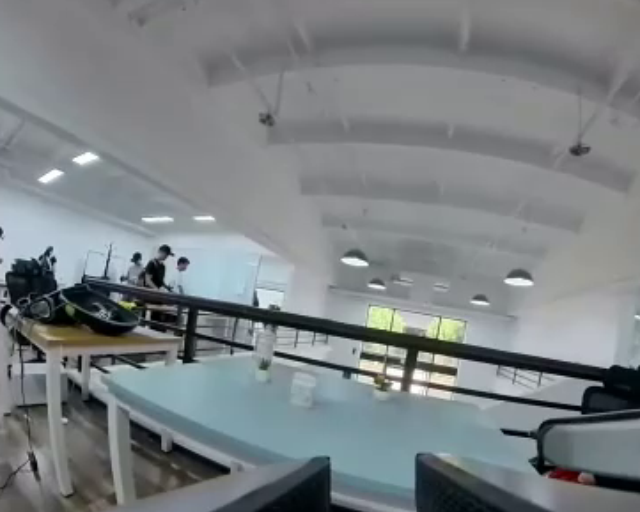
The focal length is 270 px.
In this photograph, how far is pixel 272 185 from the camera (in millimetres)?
5169

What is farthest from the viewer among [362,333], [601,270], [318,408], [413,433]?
[601,270]

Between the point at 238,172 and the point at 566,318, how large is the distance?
6.764m

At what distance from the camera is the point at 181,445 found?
1393 millimetres

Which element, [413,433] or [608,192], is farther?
[608,192]

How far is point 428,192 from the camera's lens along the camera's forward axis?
197.98 inches

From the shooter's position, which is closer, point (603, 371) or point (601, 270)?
point (603, 371)

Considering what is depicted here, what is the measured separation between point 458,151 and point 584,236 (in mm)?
3351

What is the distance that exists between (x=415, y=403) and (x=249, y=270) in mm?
5360

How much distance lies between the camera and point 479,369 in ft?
19.266

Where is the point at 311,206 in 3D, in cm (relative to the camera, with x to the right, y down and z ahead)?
(-22.0, -118.4, 663.2)

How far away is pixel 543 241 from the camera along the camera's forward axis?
15.397ft

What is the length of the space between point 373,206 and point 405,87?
2.934 metres

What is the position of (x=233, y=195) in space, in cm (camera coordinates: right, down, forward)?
(-132.3, -94.0, 424.8)

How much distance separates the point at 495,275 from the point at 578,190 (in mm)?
3936

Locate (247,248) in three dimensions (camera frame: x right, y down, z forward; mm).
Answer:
(-1595, -182, 6080)

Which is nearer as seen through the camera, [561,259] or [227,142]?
[227,142]

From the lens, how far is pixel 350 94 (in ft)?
11.391

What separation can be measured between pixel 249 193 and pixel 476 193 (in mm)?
3974

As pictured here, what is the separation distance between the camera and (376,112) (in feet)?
12.112

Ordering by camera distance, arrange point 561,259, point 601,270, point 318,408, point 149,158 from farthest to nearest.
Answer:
point 561,259 > point 601,270 > point 149,158 > point 318,408

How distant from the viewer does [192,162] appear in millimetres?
3461

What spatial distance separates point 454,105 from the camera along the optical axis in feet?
10.248
